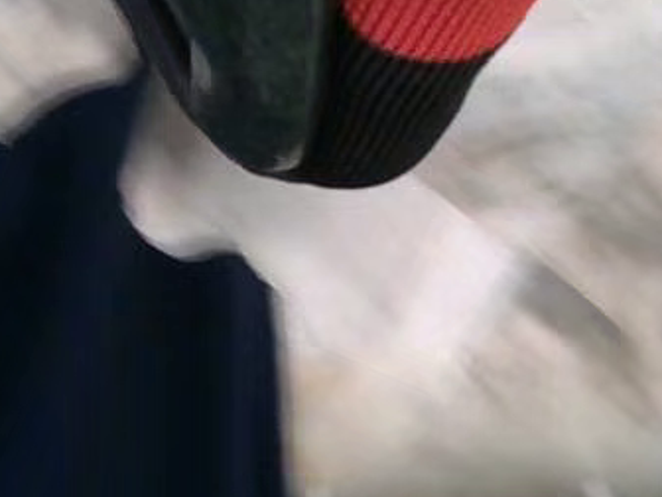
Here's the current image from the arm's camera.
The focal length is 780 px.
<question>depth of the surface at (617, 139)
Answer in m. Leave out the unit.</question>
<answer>0.797</answer>
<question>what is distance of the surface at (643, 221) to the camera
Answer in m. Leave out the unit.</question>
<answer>0.853</answer>
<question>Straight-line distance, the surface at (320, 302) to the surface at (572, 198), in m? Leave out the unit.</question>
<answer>0.295</answer>
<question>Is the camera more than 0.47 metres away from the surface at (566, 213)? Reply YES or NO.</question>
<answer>YES</answer>
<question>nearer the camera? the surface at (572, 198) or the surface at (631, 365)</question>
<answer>surface at (572, 198)</answer>
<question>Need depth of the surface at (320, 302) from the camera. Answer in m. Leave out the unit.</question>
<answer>0.893</answer>
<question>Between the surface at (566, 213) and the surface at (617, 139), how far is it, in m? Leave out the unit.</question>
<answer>0.095</answer>
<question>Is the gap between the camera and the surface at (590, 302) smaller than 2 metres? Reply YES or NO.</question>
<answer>YES</answer>
